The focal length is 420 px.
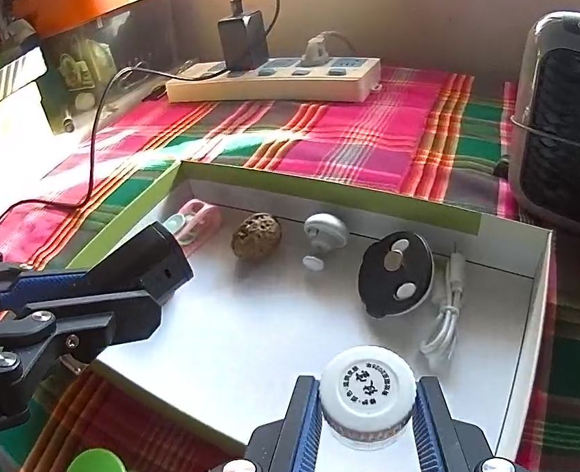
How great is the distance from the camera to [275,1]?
557mm

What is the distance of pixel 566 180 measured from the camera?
0.661 ft

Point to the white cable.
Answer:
[445,320]

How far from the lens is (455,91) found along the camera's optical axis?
40.8 cm

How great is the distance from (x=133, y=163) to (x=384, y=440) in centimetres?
36.3

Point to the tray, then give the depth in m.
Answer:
(242, 345), 0.206 m

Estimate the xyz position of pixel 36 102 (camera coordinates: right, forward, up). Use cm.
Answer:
(-35.0, 48.2, 18.6)

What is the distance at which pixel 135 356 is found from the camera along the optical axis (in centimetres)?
21.3

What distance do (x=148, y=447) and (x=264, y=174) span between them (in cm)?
16.7

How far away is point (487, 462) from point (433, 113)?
35.5cm

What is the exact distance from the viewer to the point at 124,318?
14.7 centimetres

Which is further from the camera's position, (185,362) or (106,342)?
(185,362)

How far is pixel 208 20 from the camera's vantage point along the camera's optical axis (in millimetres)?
621

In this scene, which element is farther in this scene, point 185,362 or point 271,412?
point 185,362

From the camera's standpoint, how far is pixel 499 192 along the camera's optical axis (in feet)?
0.870

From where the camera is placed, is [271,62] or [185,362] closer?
[185,362]

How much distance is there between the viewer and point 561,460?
128 mm

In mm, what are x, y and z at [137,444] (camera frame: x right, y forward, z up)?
(-76, 174, -94)

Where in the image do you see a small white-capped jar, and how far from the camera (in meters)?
(367, 396), 0.105 meters

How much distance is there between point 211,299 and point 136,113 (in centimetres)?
37.4
